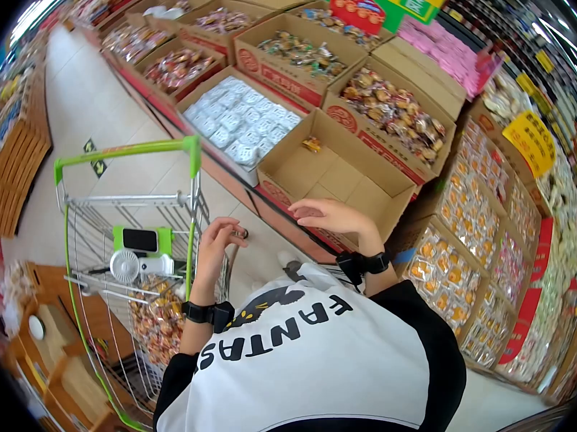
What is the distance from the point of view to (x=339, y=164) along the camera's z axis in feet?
2.40

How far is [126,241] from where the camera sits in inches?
23.54

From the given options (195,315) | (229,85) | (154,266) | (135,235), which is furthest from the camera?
(229,85)

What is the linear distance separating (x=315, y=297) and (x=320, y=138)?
23.00 inches

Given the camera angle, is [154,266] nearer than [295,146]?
Yes

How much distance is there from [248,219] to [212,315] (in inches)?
40.43

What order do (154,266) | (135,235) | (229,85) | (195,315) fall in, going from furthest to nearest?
(229,85)
(135,235)
(154,266)
(195,315)

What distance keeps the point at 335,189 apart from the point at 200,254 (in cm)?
50.0

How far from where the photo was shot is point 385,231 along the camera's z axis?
586mm

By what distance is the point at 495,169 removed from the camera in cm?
63.7

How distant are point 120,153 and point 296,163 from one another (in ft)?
1.78

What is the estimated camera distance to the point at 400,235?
2.186ft

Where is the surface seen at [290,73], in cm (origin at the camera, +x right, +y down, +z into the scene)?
(0.0, -42.3, 55.8)

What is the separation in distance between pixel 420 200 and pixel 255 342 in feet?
2.28

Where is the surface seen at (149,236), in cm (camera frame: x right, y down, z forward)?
(-43.3, 6.7, 59.2)

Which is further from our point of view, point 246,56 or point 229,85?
point 229,85

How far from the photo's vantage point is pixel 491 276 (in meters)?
0.52

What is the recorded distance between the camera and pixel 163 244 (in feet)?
2.00

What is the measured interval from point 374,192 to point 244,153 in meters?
0.45

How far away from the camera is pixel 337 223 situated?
1.175 feet

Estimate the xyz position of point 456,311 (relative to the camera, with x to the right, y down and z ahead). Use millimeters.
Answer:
(510, 304, 487)

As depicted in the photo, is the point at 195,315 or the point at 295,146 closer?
the point at 195,315

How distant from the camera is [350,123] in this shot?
57.2 centimetres
